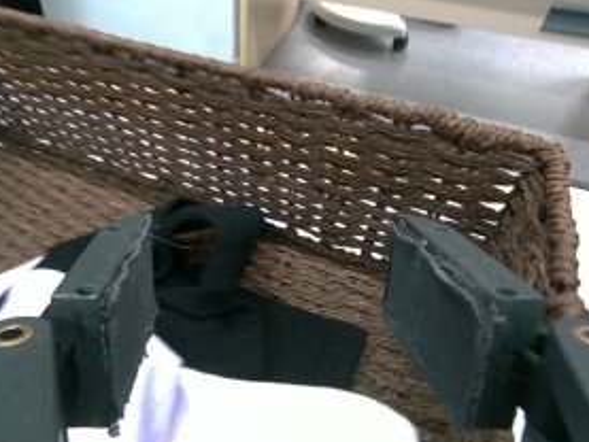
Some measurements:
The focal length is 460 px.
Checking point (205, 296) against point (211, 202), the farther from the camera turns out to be point (211, 202).
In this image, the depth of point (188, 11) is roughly 54.2 in.
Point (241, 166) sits 11.3 in from the camera.
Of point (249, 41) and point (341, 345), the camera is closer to point (341, 345).
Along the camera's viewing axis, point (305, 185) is 11.0 in out.
